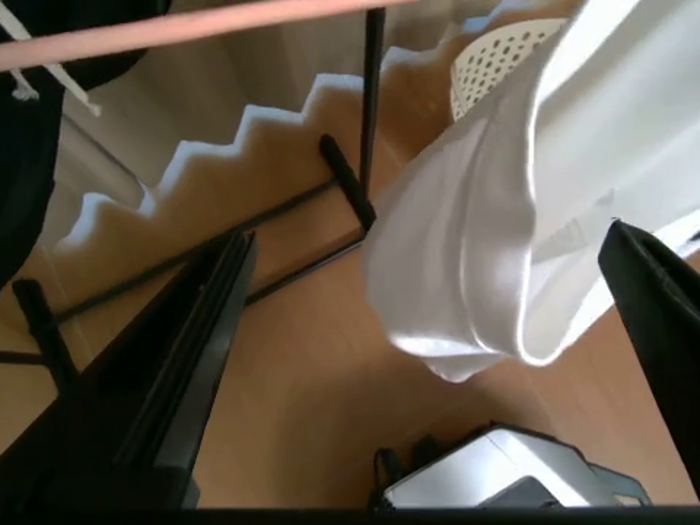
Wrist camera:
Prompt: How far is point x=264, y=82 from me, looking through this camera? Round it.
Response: 1.06m

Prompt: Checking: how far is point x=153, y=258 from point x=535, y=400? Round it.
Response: 0.92m

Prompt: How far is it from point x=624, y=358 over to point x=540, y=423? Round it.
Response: 0.26m

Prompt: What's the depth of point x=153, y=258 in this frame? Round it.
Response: 1.11m

